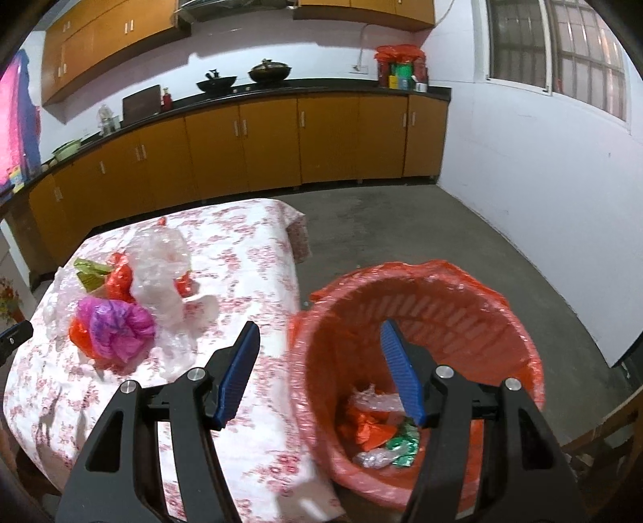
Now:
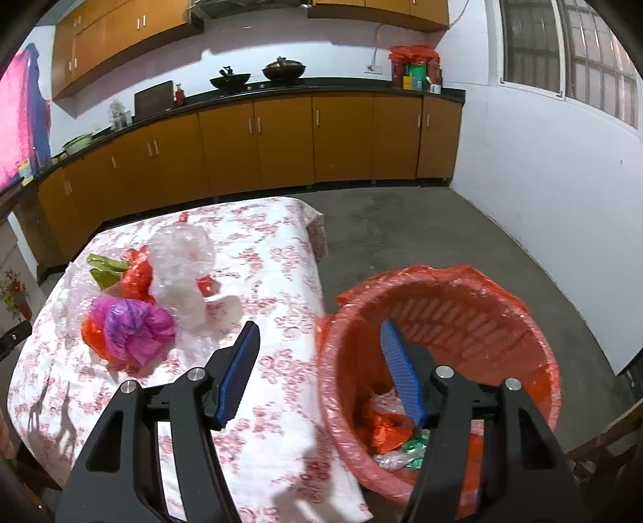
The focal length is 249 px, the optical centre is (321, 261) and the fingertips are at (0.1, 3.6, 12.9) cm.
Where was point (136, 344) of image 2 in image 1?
[119, 343]
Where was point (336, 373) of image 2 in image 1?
[306, 368]
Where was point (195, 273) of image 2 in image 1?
[171, 273]
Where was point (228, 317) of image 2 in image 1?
[206, 315]
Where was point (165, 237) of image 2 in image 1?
[143, 240]
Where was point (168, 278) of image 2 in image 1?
[147, 279]
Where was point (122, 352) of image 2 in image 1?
[107, 351]
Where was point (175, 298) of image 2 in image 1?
[154, 297]
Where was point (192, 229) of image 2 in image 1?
[169, 232]
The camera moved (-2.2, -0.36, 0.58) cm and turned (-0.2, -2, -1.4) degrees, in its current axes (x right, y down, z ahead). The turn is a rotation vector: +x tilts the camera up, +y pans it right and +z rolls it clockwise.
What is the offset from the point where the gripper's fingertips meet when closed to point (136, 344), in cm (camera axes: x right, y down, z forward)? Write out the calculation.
Match in image 1: (119, 343)
Lens distortion: too large to triangulate
Depth by eye ~ 18.8 cm
Right of the camera ~ -18.6 cm
Down from the camera ~ 8.3 cm
From the fingertips = (right, down, depth) - fingertips = (-18.6, 8.3, 18.8) - (0.1, 3.6, 12.9) = (-18.7, 4.7, 5.9) cm
Between the fingers? no
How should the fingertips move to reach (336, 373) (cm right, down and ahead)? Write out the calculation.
Match in image 1: (306, 368)
Lens distortion: too large to triangulate
Depth by eye ~ 20.4 cm
Right of the camera ~ 1.4 cm
Down from the camera ~ 9.8 cm
From the fingertips = (right, down, depth) - fingertips = (1.4, 9.8, 20.4) - (0.1, 3.6, 12.9) = (1.3, 6.2, 7.5) cm
Between the fingers? no
